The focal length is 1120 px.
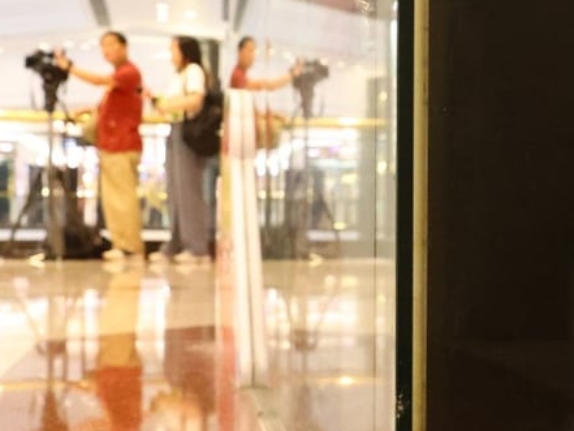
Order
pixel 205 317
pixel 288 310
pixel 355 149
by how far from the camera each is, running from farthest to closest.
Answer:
1. pixel 205 317
2. pixel 288 310
3. pixel 355 149

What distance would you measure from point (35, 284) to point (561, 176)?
519 centimetres

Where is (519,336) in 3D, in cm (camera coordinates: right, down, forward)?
(21, 11, 102)

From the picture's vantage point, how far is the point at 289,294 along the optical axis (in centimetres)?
200

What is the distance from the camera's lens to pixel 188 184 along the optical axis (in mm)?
7682

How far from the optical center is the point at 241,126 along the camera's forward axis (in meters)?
2.66

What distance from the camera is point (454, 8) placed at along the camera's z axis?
100 cm

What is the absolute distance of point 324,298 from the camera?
1572 millimetres

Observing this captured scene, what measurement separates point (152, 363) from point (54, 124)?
22.9 feet

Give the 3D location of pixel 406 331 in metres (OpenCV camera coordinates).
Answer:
(0.11, 0.11, 1.02)

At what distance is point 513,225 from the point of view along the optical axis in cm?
101

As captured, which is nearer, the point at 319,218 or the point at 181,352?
the point at 319,218

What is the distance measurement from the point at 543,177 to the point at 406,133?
0.44ft

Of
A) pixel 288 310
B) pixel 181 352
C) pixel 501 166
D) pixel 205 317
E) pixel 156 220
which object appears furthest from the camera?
pixel 156 220

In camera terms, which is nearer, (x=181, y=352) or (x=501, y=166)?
(x=501, y=166)

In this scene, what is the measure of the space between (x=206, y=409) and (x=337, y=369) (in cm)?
96

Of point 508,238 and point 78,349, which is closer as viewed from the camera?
point 508,238

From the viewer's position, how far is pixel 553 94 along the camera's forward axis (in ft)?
3.31

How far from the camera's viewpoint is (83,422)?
2214mm

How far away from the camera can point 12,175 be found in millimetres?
10221

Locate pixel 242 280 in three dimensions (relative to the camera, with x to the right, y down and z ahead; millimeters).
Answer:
(-96, 146, 2550)

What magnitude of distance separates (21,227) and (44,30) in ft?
17.4

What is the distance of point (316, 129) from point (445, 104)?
735mm
